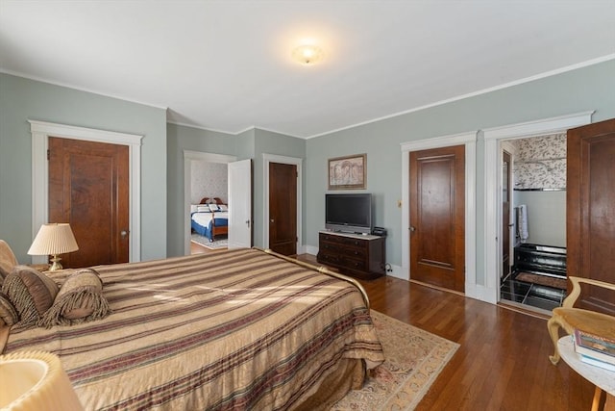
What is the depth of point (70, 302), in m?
1.27
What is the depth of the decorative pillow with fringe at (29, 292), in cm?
123.4
